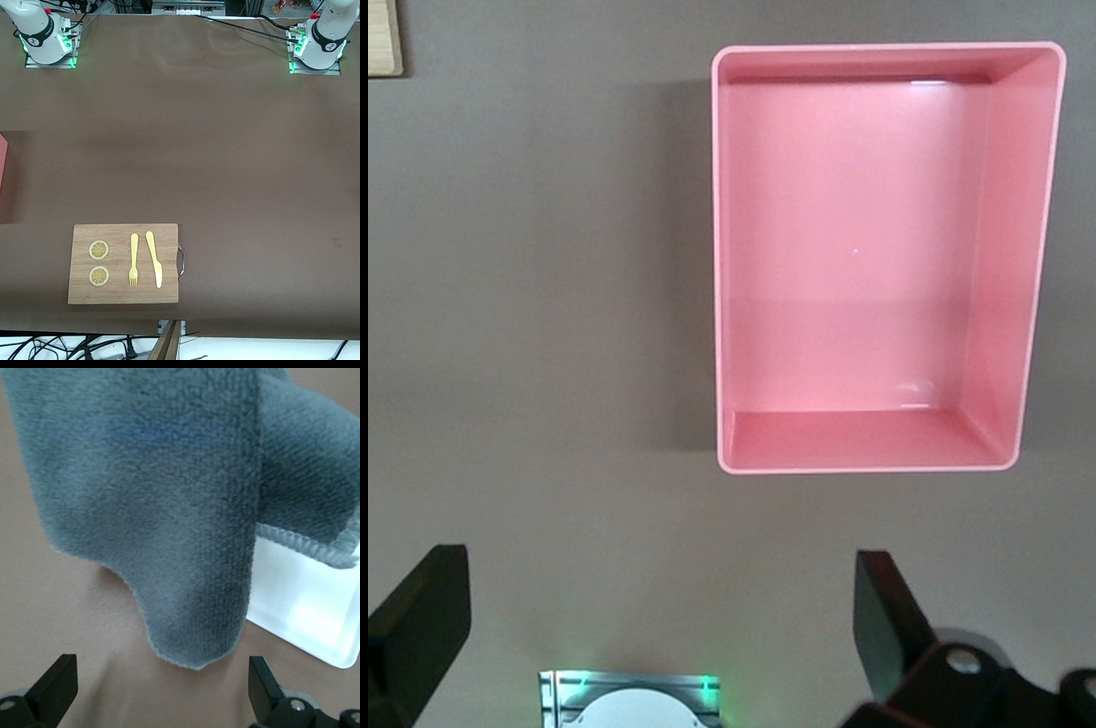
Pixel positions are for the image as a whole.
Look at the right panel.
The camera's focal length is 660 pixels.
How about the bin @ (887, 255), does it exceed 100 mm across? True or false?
true
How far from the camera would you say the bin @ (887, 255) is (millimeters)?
575 mm
